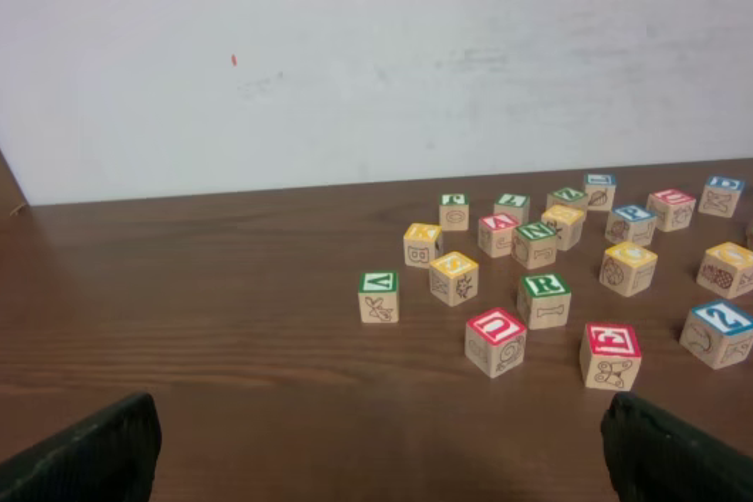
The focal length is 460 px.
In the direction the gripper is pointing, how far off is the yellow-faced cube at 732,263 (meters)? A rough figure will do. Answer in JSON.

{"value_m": 0.24}

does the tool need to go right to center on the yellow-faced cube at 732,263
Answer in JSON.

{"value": true}

